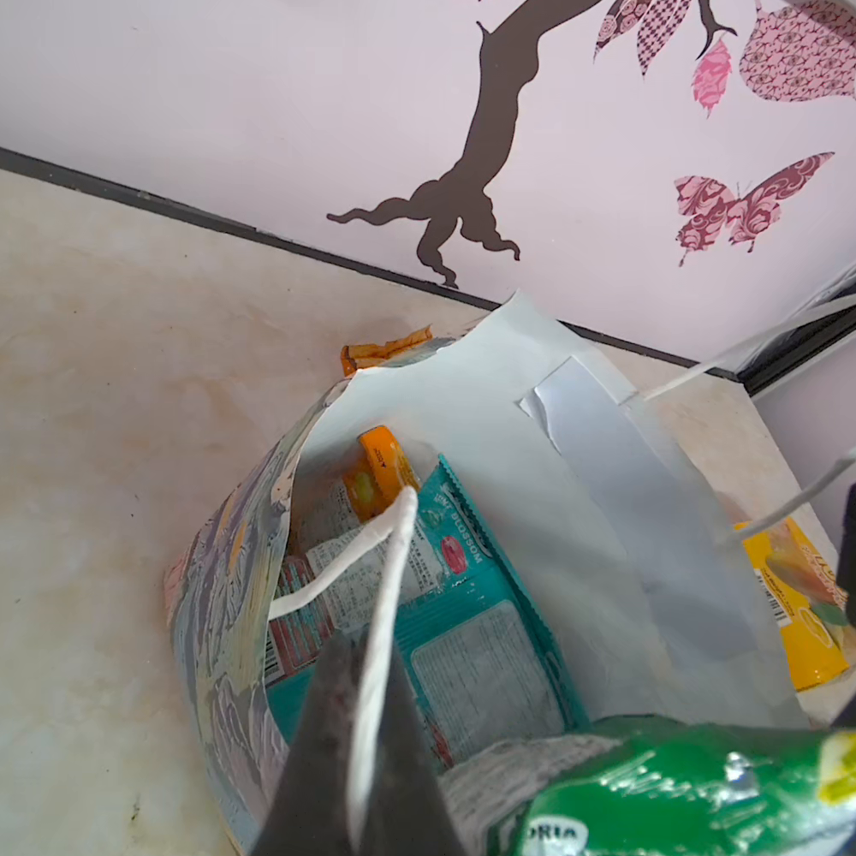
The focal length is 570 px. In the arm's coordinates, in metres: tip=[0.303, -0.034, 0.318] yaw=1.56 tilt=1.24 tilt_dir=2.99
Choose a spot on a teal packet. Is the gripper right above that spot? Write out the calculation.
Teal packet: at (476, 644)
Spot straight below the gripper: (129, 841)
Offset right in the picture ≈ 0.127 m
Offset up in the picture ≈ 0.058 m
Picture right, in the arm's axes = (cos(yaw), sin(yaw)) = (cos(1.56), sin(1.56)) = (0.011, 1.000)
Picture up, in the arm's axes = (-sin(yaw), cos(yaw)) = (-1.000, 0.011)
Move = offset right · picture right + offset up · picture up = 0.127 · (0.011, 1.000) + 0.058 · (-1.000, 0.011) = (-0.057, 0.128) m
New position = tip + move = (0.303, -0.034) + (-0.057, 0.128) = (0.246, 0.094) m
Distance to move = √((-0.057)² + 0.128²) = 0.140 m
Lined up (within 0.02 m)? 0.140 ≥ 0.02, so no
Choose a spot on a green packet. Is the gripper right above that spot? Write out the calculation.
Green packet: at (647, 799)
Spot straight below the gripper: (129, 841)
Offset right in the picture ≈ 0.062 m
Offset up in the picture ≈ -0.013 m, after correcting for the viewing angle (in raw pixels, the point is above the landing spot)
Picture right, in the arm's axes = (cos(yaw), sin(yaw)) = (cos(1.56), sin(1.56)) = (0.011, 1.000)
Picture up, in the arm's axes = (-sin(yaw), cos(yaw)) = (-1.000, 0.011)
Move = offset right · picture right + offset up · picture up = 0.062 · (0.011, 1.000) + (-0.013) · (-1.000, 0.011) = (0.014, 0.062) m
New position = tip + move = (0.303, -0.034) + (0.014, 0.062) = (0.317, 0.028) m
Distance to move = √(0.014² + 0.062²) = 0.064 m
Lined up (within 0.02 m)? 0.064 ≥ 0.02, so no
